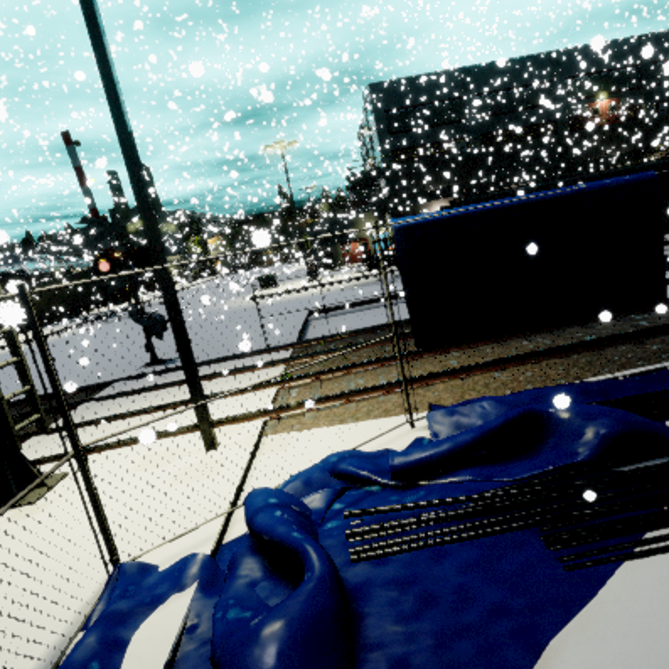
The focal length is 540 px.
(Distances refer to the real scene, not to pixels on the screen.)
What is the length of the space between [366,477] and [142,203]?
5164mm

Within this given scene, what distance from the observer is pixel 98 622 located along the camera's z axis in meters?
4.77

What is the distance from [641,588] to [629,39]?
182 ft

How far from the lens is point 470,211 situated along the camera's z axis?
7.68m

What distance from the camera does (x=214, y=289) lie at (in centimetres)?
6503

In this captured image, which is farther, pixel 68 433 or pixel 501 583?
pixel 68 433

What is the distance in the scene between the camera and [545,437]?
21.1 ft

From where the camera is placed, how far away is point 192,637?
183 inches

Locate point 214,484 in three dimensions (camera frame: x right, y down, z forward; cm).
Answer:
(-161, 208, 754)

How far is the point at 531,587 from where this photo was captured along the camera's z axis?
4242 mm

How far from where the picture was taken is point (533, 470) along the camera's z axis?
578 cm

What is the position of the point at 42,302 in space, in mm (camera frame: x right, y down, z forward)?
(-25194, -2662, 49981)

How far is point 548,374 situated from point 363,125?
5277 centimetres

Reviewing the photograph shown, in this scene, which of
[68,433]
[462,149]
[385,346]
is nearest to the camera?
[68,433]

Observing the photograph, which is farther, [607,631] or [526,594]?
[526,594]

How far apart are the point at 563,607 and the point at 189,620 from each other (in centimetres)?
320

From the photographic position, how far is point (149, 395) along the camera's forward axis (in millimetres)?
14120

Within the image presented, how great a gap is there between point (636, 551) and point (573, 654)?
1.27 meters

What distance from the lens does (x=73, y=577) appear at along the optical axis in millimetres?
5948

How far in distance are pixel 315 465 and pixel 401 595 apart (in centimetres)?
285

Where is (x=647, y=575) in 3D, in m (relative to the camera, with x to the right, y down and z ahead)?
(2.55, 1.96, 4.07)

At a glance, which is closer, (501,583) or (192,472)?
(501,583)

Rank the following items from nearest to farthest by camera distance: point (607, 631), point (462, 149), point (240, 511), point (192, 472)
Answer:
point (607, 631) → point (240, 511) → point (192, 472) → point (462, 149)
